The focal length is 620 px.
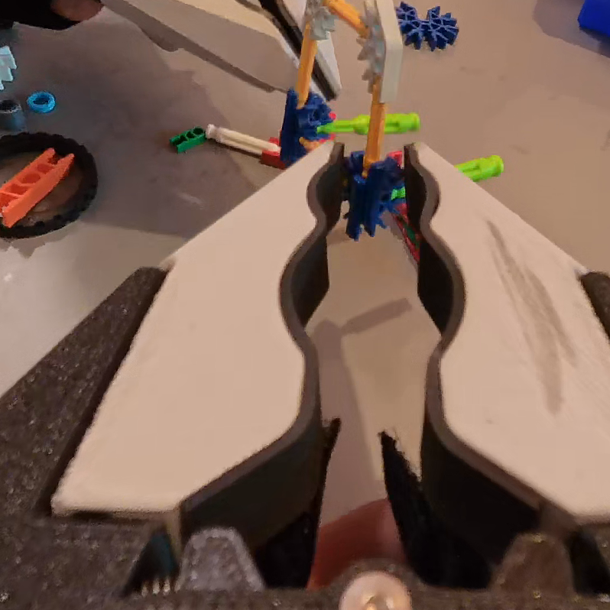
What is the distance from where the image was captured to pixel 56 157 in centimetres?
23.6

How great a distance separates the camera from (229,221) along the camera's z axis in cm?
10.8

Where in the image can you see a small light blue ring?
(40, 101)

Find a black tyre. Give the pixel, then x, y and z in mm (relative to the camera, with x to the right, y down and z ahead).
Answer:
[27,182], at (-94, -45, 222)

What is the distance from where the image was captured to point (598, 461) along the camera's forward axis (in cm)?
6.8

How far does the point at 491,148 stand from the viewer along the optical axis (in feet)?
0.86

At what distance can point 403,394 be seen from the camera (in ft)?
0.65

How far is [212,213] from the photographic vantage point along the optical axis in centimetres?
23.0

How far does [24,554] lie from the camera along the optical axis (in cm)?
6.7

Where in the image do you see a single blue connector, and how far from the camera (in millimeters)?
[426,26], 297 millimeters
